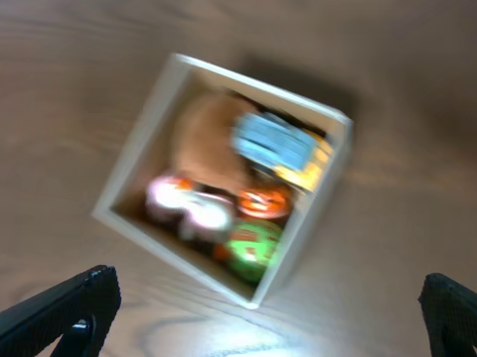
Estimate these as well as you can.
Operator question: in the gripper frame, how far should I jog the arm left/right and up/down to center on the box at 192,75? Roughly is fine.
The in-plane displacement from the gripper axis to the box at 192,75 amounts to 3 inches left and 1 inch up.
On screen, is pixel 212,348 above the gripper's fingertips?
No.
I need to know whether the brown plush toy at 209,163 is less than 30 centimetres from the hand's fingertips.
yes
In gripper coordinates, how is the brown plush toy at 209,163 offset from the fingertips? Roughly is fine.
The TCP reaches the brown plush toy at 209,163 after a tool-frame translation of 2 inches left, 2 inches down and 9 inches forward.
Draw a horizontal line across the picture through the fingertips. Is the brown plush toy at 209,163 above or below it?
The brown plush toy at 209,163 appears above the fingertips in the picture.
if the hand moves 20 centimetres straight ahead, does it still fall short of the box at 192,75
yes
